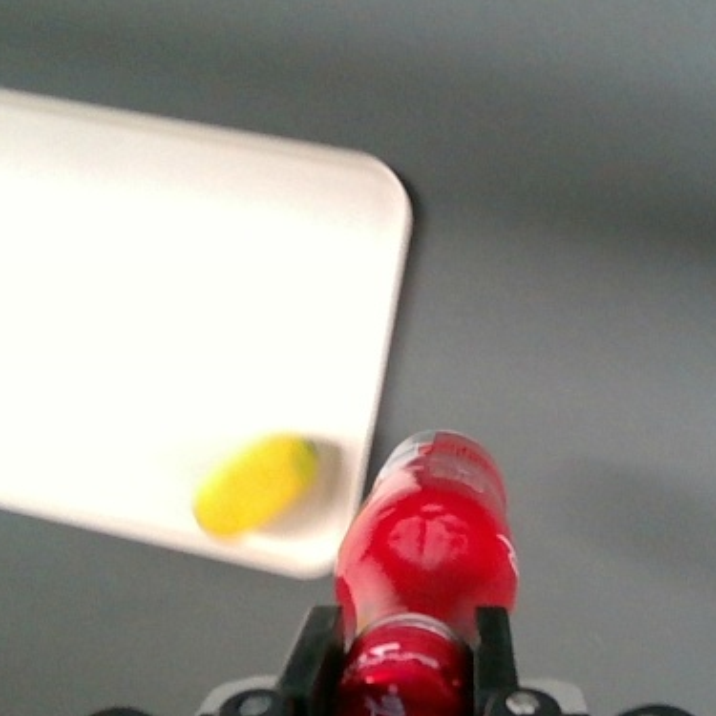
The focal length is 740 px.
A point one quarter of the way from the coke bottle at (424,556) toward the yellow fruit at (264,480) lies on which side of the coke bottle at (424,556), left or right?

left

If the yellow fruit at (264,480) and the coke bottle at (424,556) exchange spots in this image, where does the yellow fruit at (264,480) sit relative to the coke bottle at (424,556), left or right?

right

